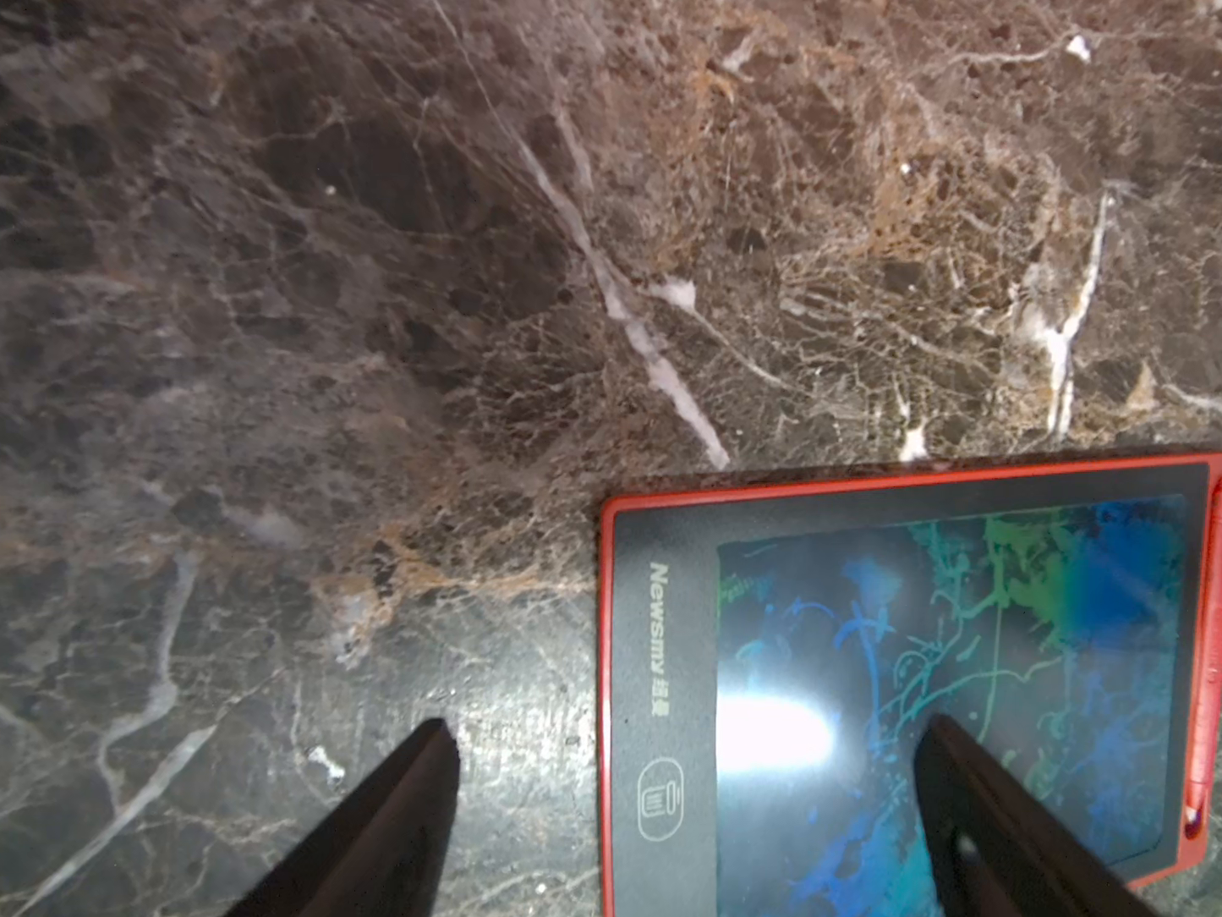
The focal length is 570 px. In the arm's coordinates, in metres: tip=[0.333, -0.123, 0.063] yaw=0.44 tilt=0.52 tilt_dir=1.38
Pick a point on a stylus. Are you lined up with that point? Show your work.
Stylus: pixel (1220, 635)
Spot straight below the gripper: (629, 644)
Offset right in the picture ~ 0.209 m
Offset up in the picture ~ -0.025 m
Picture right, in the arm's axes = (cos(yaw), sin(yaw)) = (cos(0.44), sin(0.44)) = (0.905, 0.426)
Picture up, in the arm's axes = (-sin(yaw), cos(yaw)) = (-0.426, 0.905)
Move = offset right * picture right + offset up * picture up = 0.209 * (0.905, 0.426) + (-0.025) * (-0.426, 0.905) = (0.200, 0.066) m
Goal = tip + move = (0.333, -0.123) + (0.200, 0.066) = (0.533, -0.057) m
Length of the move = sqrt(0.200**2 + 0.066**2) = 0.211 m
Lined up (within 0.02 m)? 0.211 >= 0.02, so no
